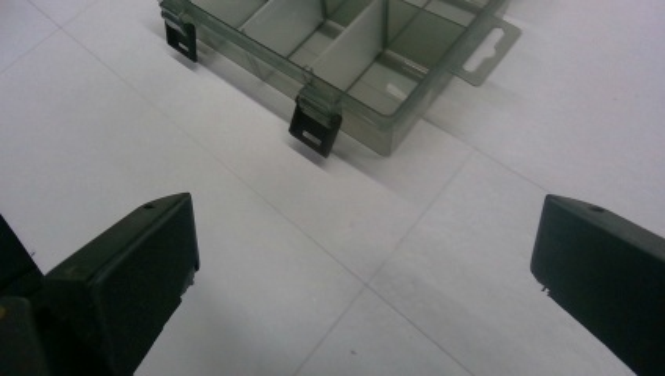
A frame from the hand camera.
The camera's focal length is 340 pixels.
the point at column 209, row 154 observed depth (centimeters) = 20.2
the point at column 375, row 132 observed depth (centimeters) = 16.4
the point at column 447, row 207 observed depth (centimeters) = 17.2
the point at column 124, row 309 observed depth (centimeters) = 6.2
